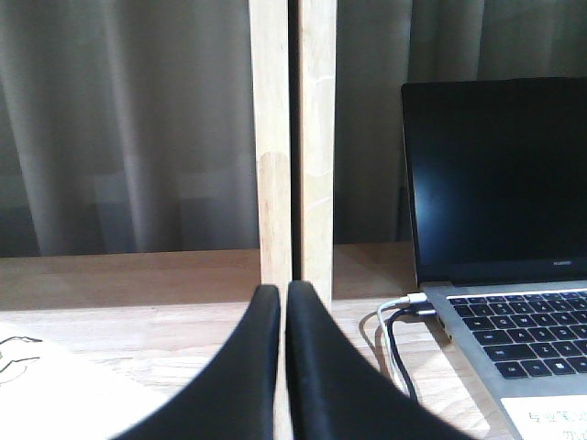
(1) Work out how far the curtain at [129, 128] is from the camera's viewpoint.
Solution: 23.7 inches
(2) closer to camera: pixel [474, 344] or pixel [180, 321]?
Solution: pixel [474, 344]
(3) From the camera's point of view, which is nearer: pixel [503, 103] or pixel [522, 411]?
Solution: pixel [522, 411]
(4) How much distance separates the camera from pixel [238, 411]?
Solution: 2.5 inches
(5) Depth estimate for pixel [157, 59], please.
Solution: 22.8 inches
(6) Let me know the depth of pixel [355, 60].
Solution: 22.9 inches
